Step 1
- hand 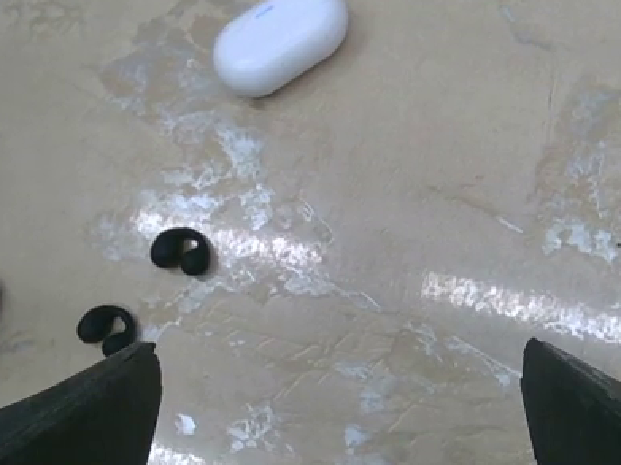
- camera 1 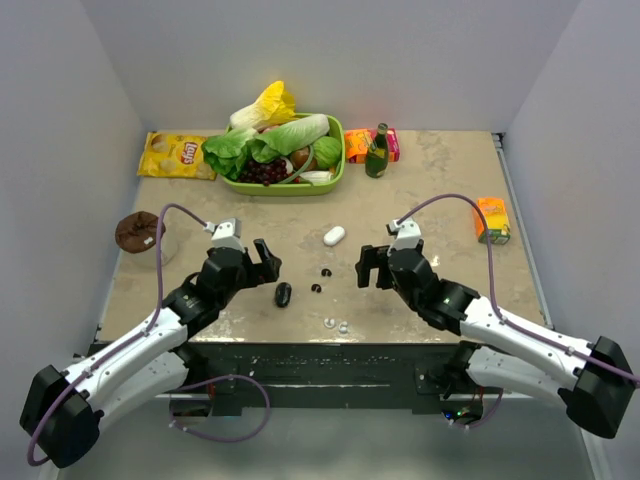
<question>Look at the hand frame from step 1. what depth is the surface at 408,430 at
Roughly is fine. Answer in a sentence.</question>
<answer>That's 25 cm.</answer>
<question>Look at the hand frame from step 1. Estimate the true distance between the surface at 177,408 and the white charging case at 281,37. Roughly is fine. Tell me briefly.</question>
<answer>approx 17 cm</answer>
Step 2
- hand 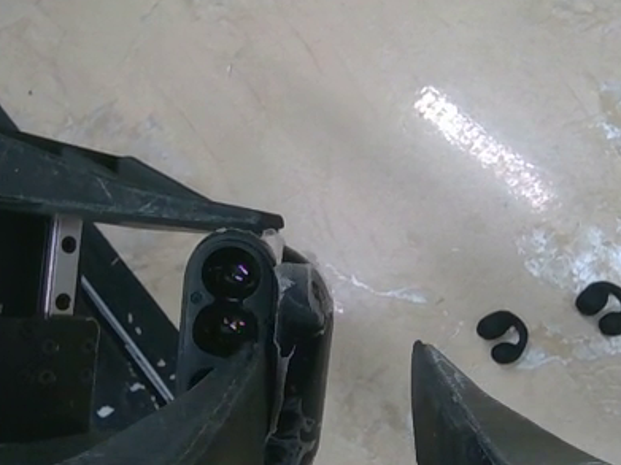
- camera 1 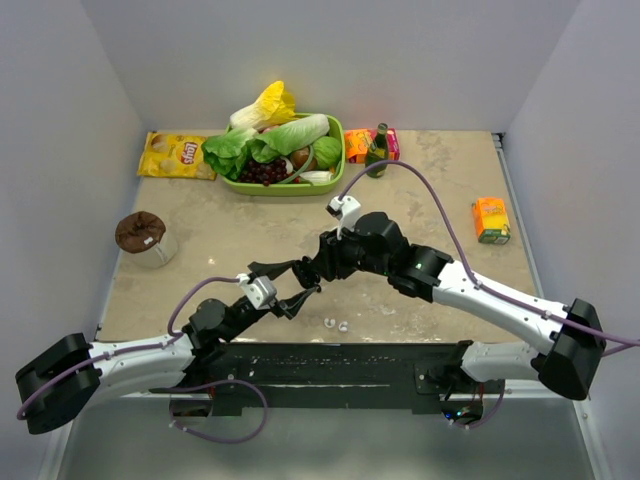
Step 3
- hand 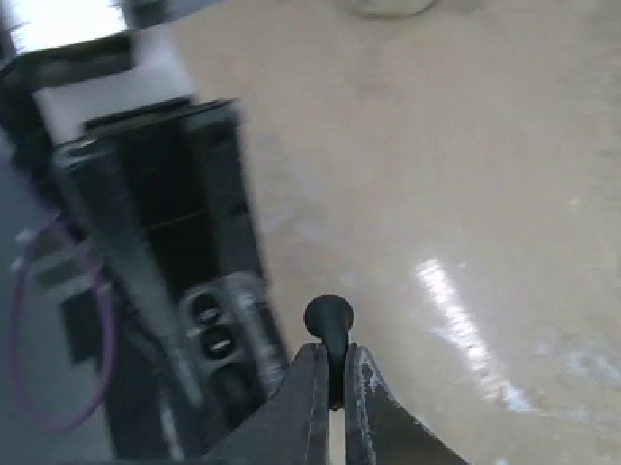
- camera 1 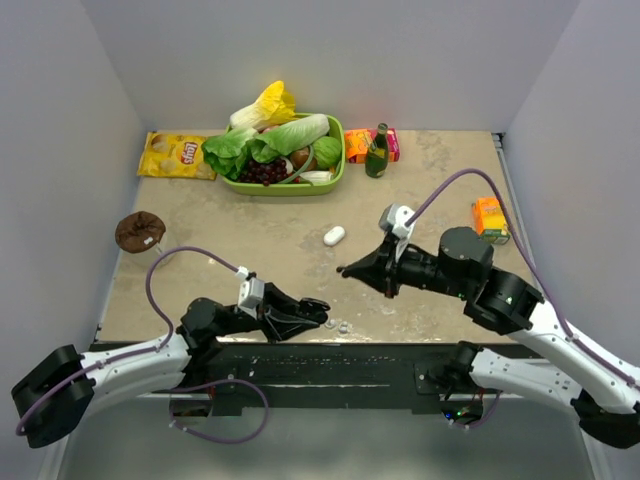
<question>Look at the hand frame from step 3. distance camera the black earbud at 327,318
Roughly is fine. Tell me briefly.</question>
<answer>15 cm from the camera.</answer>
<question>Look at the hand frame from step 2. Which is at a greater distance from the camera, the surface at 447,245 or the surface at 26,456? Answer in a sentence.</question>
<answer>The surface at 447,245 is farther.</answer>
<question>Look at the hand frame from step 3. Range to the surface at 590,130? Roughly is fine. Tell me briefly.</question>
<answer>53 cm, roughly.</answer>
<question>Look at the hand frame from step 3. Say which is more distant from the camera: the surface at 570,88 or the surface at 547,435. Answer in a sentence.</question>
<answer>The surface at 570,88 lies farther out.</answer>
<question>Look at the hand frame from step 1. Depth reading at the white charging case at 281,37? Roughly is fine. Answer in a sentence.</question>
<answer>It's 29 cm away.</answer>
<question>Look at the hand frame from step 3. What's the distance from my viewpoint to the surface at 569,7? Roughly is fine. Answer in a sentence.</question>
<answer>It's 61 cm away.</answer>
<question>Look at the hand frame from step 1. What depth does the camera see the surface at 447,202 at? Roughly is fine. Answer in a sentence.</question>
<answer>I'd say 27 cm.</answer>
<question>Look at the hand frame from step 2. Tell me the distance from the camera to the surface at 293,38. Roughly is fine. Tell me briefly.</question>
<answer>41 cm.</answer>
